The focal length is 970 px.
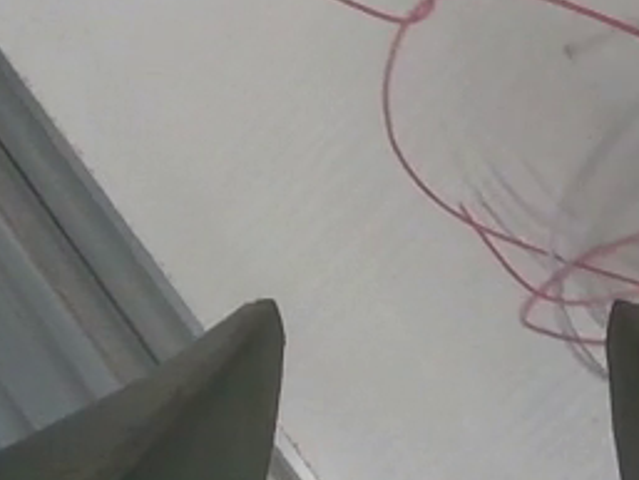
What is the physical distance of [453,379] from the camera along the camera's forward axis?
0.851 feet

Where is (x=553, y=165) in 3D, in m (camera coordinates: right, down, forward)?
(0.059, -0.019, 0.239)

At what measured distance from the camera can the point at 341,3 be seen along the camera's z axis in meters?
0.264

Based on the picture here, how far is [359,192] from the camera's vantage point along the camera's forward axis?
0.268 metres

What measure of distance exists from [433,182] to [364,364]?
0.056m

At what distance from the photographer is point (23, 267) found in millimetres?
334

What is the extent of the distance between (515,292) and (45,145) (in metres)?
0.163

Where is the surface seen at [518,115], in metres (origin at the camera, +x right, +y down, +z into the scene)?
(0.051, -0.032, 0.242)

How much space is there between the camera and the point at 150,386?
11.4 cm

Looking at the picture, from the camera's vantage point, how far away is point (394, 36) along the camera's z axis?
258 mm

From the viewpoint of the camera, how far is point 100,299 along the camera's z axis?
31.9 centimetres

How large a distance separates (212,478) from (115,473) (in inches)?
1.02

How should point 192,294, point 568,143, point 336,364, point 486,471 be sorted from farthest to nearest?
point 192,294 > point 336,364 > point 486,471 > point 568,143

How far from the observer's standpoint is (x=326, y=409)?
281 mm

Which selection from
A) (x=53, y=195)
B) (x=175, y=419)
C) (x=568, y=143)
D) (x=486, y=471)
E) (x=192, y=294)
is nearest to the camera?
(x=175, y=419)

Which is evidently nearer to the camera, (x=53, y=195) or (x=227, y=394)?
(x=227, y=394)

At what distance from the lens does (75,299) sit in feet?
1.063

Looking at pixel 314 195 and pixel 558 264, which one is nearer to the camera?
pixel 558 264

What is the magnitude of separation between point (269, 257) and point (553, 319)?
86 millimetres

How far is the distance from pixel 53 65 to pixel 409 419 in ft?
0.521

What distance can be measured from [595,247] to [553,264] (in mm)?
12

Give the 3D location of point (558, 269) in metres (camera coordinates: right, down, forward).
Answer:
(0.061, 0.008, 0.241)

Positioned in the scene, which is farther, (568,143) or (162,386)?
(568,143)
